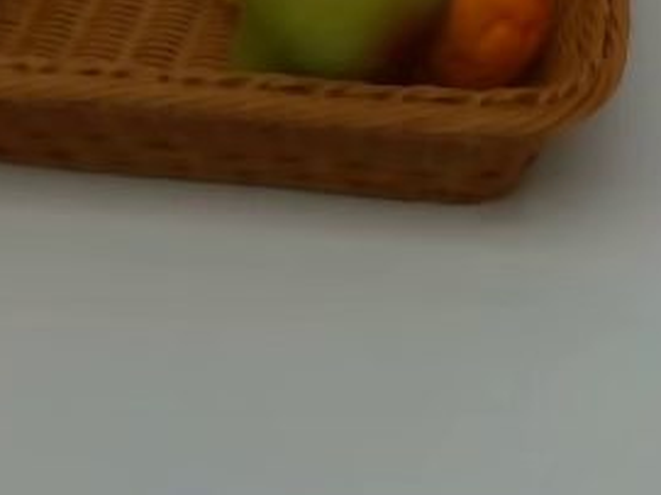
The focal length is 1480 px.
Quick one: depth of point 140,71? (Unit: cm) 54.0
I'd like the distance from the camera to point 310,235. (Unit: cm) 56.4
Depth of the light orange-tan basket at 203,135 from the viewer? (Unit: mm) 556
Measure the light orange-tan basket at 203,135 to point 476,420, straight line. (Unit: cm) 15.1
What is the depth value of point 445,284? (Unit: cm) 54.5
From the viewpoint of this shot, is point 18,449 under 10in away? No
